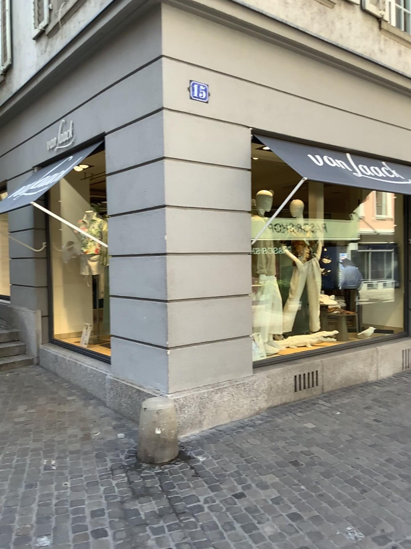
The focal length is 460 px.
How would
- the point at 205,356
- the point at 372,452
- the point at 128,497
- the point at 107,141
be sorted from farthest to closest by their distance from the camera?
the point at 107,141 → the point at 205,356 → the point at 372,452 → the point at 128,497

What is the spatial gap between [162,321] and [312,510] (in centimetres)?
184

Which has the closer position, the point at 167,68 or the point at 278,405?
the point at 167,68

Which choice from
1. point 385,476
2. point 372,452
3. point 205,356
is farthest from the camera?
point 205,356

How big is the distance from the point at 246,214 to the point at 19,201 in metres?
2.29

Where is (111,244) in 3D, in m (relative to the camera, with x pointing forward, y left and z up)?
(4.62, 0.96, 0.29)

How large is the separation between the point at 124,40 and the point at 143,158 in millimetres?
1197

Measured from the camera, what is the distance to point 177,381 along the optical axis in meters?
3.99

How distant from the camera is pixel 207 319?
4160 millimetres

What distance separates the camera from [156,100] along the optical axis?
12.7 feet

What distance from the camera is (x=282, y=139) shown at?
4602mm

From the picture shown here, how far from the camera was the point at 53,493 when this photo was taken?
3053mm

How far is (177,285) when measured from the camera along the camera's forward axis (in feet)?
13.0

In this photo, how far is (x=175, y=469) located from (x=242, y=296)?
1.71m

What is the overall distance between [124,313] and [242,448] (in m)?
1.68

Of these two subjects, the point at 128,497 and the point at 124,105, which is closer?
the point at 128,497

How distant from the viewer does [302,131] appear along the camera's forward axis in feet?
15.5

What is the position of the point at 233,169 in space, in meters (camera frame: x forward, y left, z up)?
(4.32, -0.26, 0.98)

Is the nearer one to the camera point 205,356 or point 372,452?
point 372,452

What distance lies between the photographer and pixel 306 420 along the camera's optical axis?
14.1 feet

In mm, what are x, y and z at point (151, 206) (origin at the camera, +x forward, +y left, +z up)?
(3959, 472, 580)

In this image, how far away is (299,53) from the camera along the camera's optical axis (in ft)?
15.6

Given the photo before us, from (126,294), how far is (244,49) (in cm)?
259
